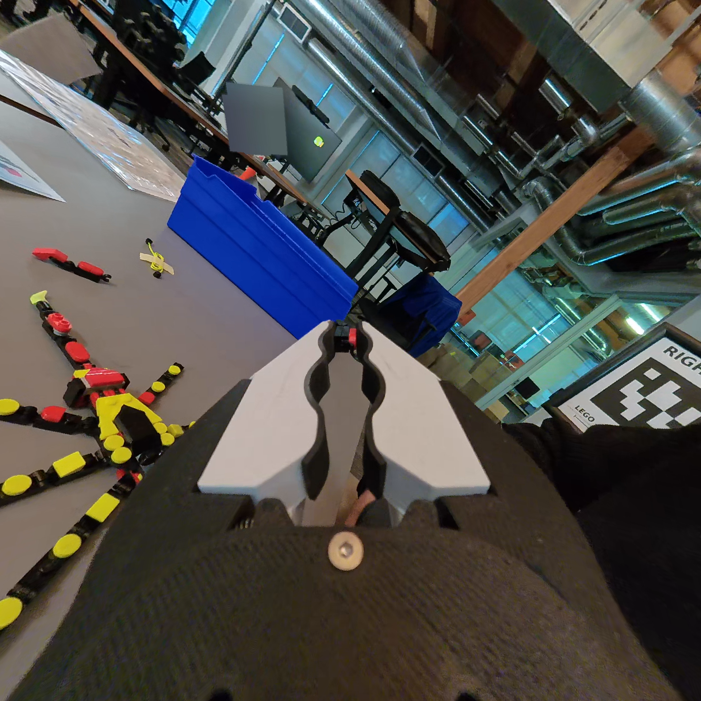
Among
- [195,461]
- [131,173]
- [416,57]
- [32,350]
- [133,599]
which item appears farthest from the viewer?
[416,57]

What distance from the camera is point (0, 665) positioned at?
0.315 feet

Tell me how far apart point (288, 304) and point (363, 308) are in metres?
1.94

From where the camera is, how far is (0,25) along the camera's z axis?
2.47 metres

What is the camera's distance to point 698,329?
2.25m

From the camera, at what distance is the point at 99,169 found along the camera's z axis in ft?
1.29

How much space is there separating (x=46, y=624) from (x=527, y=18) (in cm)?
319.4

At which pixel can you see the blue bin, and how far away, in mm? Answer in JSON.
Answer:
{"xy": [258, 242], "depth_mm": 406}

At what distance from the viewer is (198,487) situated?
0.209 ft

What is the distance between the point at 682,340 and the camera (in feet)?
2.05

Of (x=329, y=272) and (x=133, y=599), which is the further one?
(x=329, y=272)

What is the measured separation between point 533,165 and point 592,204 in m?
1.30

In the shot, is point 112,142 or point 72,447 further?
point 112,142

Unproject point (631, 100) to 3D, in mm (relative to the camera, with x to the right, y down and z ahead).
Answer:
(1797, -1603, 1883)

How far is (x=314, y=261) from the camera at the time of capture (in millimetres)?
600

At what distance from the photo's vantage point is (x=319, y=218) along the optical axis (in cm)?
469.1

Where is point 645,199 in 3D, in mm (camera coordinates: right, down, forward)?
(2187, -1117, 2181)

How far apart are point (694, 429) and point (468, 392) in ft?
13.94
